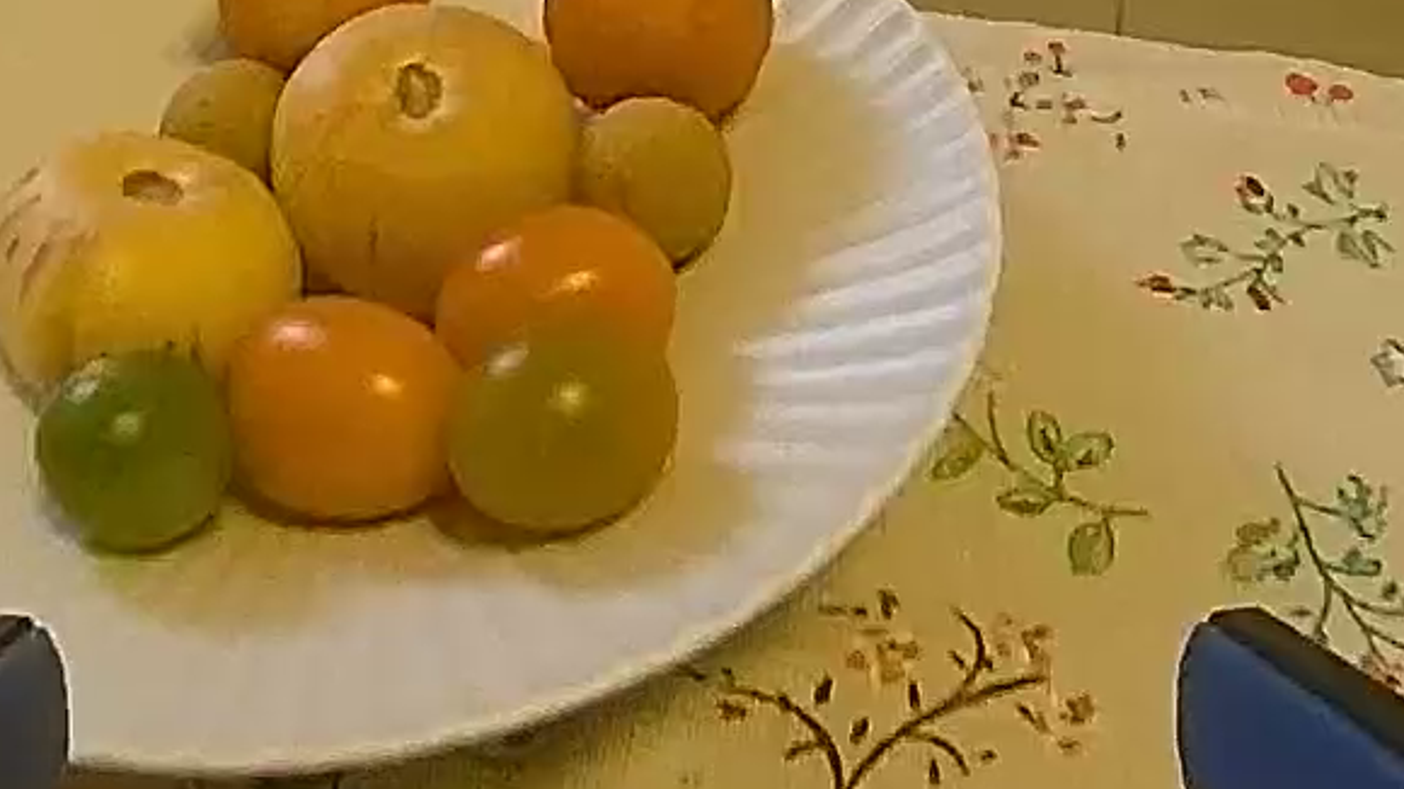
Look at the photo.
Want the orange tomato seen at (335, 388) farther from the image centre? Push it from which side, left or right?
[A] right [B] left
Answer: A
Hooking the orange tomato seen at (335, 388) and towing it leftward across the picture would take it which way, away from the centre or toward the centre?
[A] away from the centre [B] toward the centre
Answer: A
